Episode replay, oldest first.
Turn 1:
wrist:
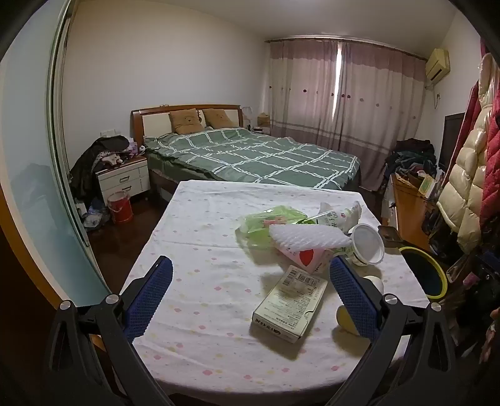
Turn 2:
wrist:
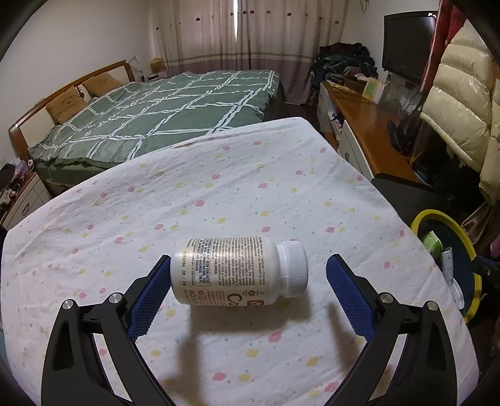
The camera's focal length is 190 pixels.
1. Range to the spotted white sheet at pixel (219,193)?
20 cm
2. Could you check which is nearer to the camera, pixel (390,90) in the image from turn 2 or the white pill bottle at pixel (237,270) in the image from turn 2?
the white pill bottle at pixel (237,270) in the image from turn 2
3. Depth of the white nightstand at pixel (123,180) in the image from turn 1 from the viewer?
164 cm
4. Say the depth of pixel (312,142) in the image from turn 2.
24 cm
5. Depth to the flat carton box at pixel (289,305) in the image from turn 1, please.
24 cm
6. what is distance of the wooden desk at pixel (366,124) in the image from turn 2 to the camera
78 cm
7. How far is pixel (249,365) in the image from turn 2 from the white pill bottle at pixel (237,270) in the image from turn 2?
7 cm
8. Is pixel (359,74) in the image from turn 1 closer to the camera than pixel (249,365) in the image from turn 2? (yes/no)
no
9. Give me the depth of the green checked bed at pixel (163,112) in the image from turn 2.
89 cm
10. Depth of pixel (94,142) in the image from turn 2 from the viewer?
75 cm
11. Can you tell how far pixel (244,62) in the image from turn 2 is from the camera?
217 cm
